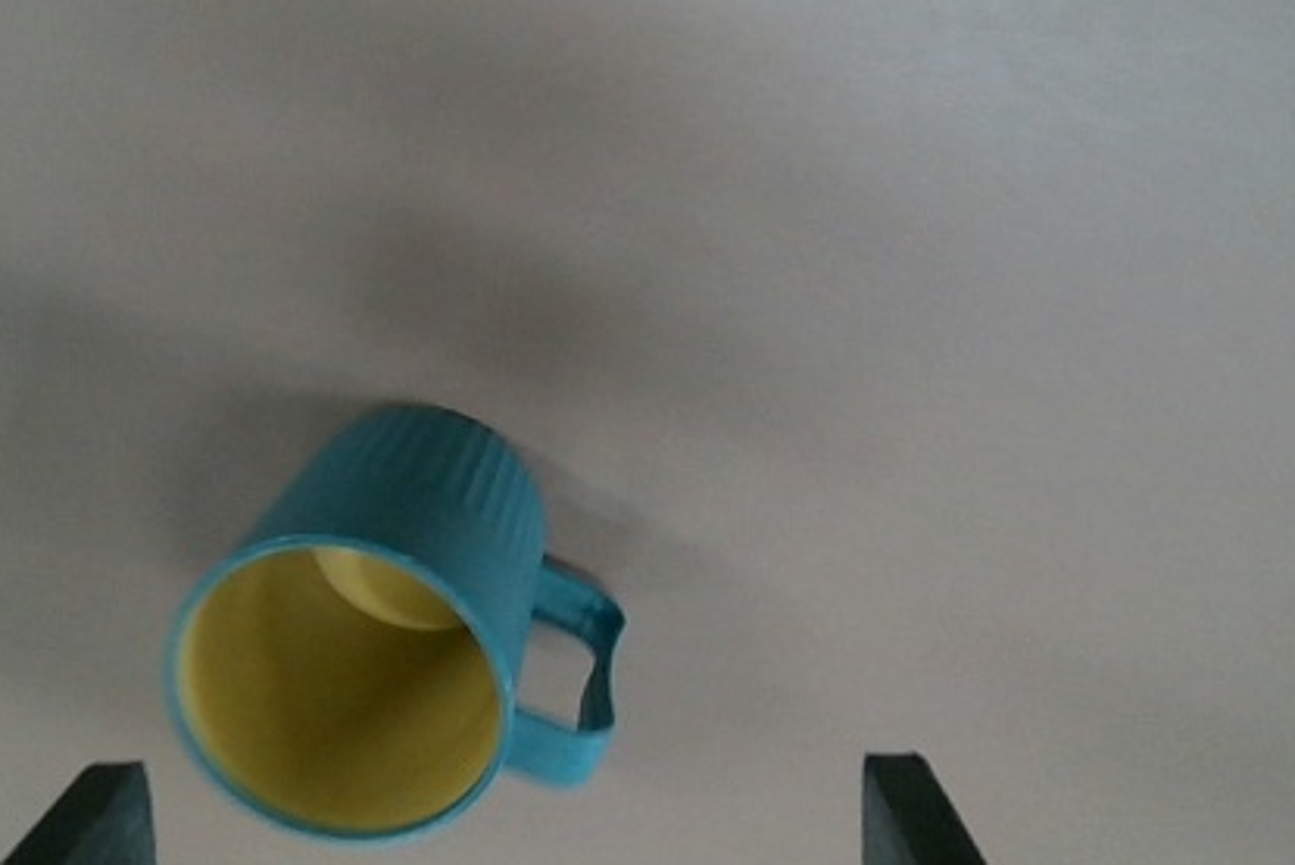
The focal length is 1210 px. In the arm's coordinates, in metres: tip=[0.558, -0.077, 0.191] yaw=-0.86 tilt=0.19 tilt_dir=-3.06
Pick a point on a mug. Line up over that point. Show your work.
Mug: pixel (347, 660)
Going straight down, the gripper lands at: (617, 370)
Error right in the picture ≈ -0.076 m
Error up in the picture ≈ -0.081 m
Picture right, in the arm's axes = (cos(yaw), sin(yaw)) = (cos(-0.86), sin(-0.86)) = (0.652, -0.758)
Picture up, in the arm's axes = (-sin(yaw), cos(yaw)) = (0.758, 0.652)
Move = error right × picture right + error up × picture up = -0.076 × (0.652, -0.758) + (-0.081) × (0.758, 0.652) = (-0.111, 0.005) m
New position = tip + move = (0.558, -0.077) + (-0.111, 0.005) = (0.447, -0.072) m
Length of the move = √((-0.111)² + 0.005²) = 0.111 m
Lined up before the move (within 0.02 m)? 0.111 ≥ 0.02, so no
